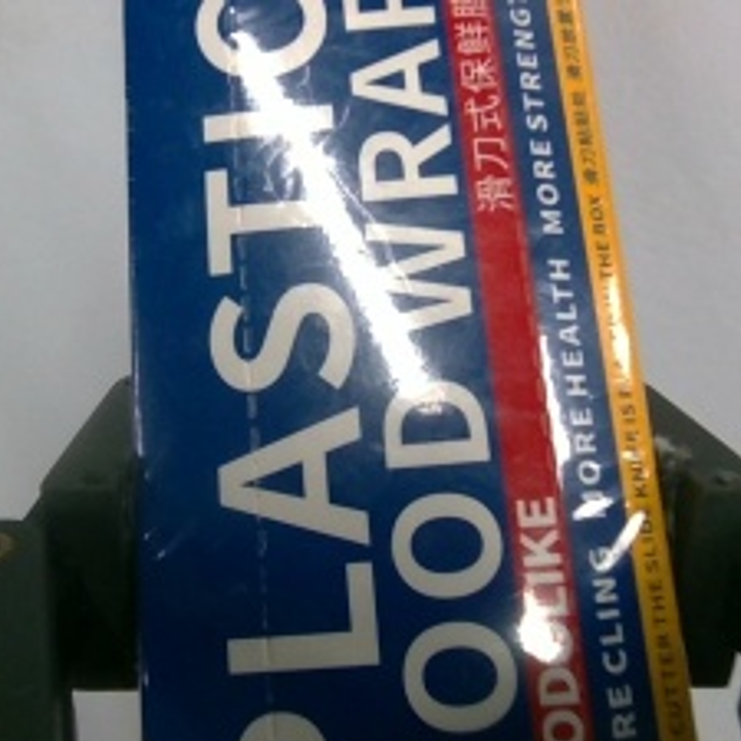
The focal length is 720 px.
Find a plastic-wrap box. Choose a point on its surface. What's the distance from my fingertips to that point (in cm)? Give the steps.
Where the fingertips would meet: pixel (391, 436), depth ≈ 11.2 cm
Plastic-wrap box: pixel (410, 630), depth ≈ 7.5 cm
Forward = object depth − fingertip depth = 7.5 − 11.2 = -3.7 cm
Right of the fingertips ≈ -0.1 cm
Down from the fingertips ≈ 1.8 cm
Distance = √(forward² + right² + down²) = √((-3.7)² + (-0.1)² + 1.8²) = 4.1 cm
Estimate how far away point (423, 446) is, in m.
0.079
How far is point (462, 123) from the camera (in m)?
0.086
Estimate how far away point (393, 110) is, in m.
0.086
